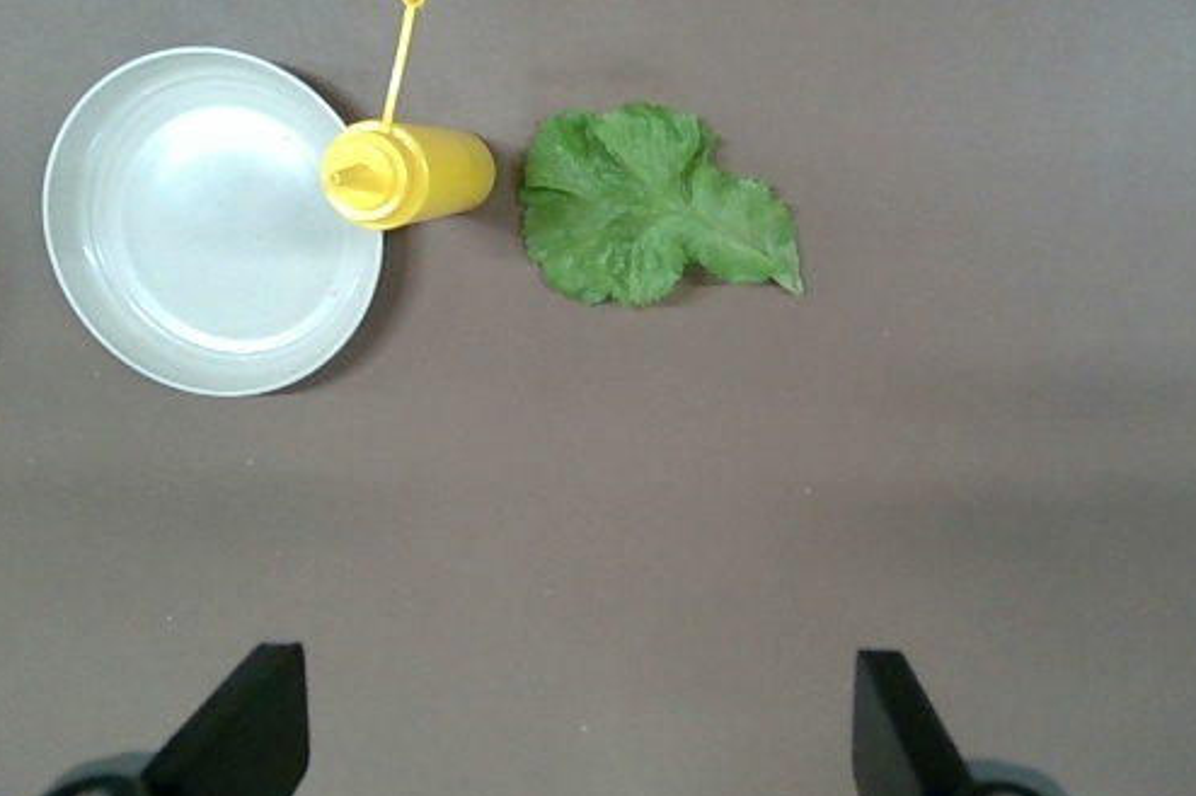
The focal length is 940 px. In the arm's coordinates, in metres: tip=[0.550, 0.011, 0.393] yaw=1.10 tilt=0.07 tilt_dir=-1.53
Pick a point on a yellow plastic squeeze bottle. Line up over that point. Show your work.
Yellow plastic squeeze bottle: pixel (393, 175)
Where the gripper would land: (663, 333)
Gap right in the image ≈ -0.106 m
Gap up in the image ≈ 0.091 m
Image right, in the arm's axes = (cos(yaw), sin(yaw)) = (cos(1.10), sin(1.10)) = (0.454, 0.891)
Image up, in the arm's axes = (-sin(yaw), cos(yaw)) = (-0.891, 0.454)
Move = gap right · image right + gap up · image up = -0.106 · (0.454, 0.891) + 0.091 · (-0.891, 0.454) = (-0.129, -0.053) m
Goal = tip + move = (0.550, 0.011) + (-0.129, -0.053) = (0.421, -0.042) m
Distance to move = √((-0.129)² + (-0.053)²) = 0.139 m
Lined up before the move (within 0.02 m)? 0.139 ≥ 0.02, so no
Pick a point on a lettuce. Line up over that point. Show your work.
Lettuce: pixel (625, 194)
Where the gripper would land: (663, 333)
Gap right in the image ≈ -0.018 m
Gap up in the image ≈ 0.080 m
Image right, in the arm's axes = (cos(yaw), sin(yaw)) = (cos(1.10), sin(1.10)) = (0.454, 0.891)
Image up, in the arm's axes = (-sin(yaw), cos(yaw)) = (-0.891, 0.454)
Move = gap right · image right + gap up · image up = -0.018 · (0.454, 0.891) + 0.080 · (-0.891, 0.454) = (-0.079, 0.020) m
Goal = tip + move = (0.550, 0.011) + (-0.079, 0.020) = (0.471, 0.031) m
Distance to move = √((-0.079)² + 0.020²) = 0.081 m
Lined up before the move (within 0.02 m)? 0.081 ≥ 0.02, so no
